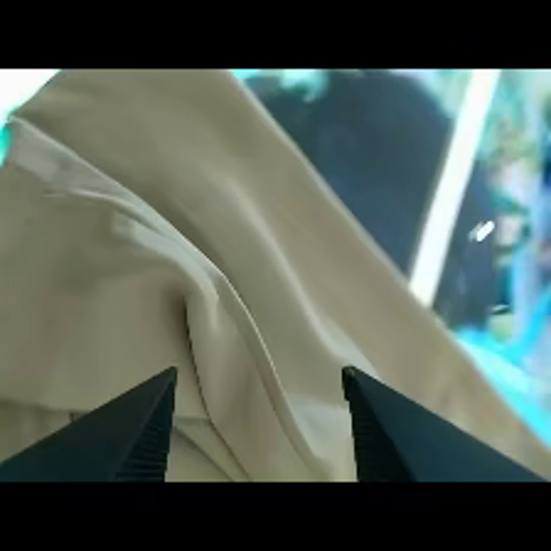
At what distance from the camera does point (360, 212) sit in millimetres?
331

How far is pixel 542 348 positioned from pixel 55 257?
332 mm

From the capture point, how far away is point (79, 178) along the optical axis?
253 millimetres

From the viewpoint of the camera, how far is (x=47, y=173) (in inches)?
9.73

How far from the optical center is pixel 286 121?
0.308 metres

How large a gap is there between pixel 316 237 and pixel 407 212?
6.9cm

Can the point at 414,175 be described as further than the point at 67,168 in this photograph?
Yes

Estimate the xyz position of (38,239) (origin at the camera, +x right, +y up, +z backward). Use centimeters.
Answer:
(-9.1, 1.9, -24.5)

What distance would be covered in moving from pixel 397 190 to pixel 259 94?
101 millimetres

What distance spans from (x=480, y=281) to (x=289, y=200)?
0.152 meters

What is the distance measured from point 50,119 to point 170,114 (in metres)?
0.054

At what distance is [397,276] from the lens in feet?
1.112

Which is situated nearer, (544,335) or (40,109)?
(40,109)

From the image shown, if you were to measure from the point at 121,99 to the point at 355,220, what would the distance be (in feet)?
0.462

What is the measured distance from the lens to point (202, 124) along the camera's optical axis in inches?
11.11

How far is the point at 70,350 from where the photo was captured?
0.815 ft

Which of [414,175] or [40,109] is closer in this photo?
[40,109]

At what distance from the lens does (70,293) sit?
24.8cm

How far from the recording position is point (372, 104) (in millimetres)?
335

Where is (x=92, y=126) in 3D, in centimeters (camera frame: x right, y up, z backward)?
(-7.2, 6.9, -25.7)

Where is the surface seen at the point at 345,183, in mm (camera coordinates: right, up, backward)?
(49, 56, -326)
